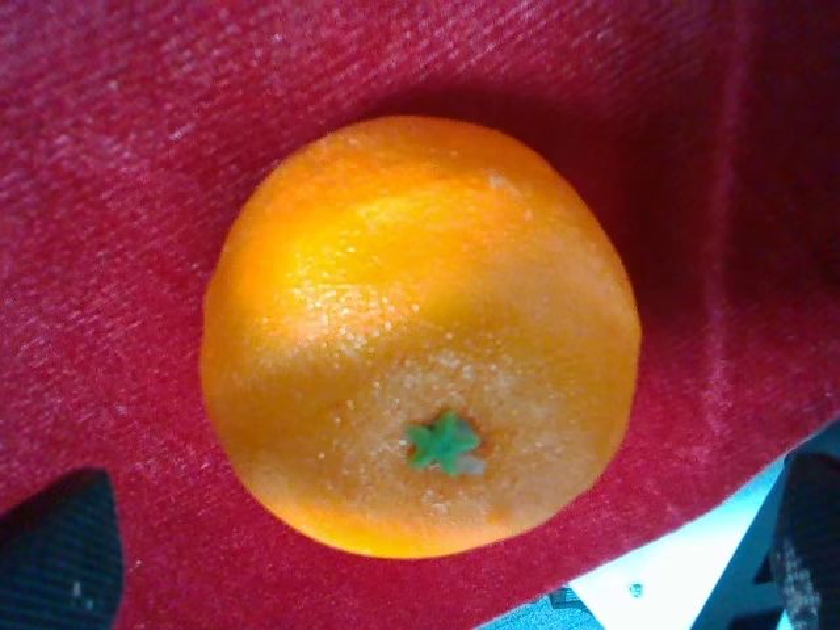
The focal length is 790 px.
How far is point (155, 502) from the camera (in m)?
0.185
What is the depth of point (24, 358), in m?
0.162
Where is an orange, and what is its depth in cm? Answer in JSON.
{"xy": [421, 341], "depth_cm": 10.8}
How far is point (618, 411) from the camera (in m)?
0.123
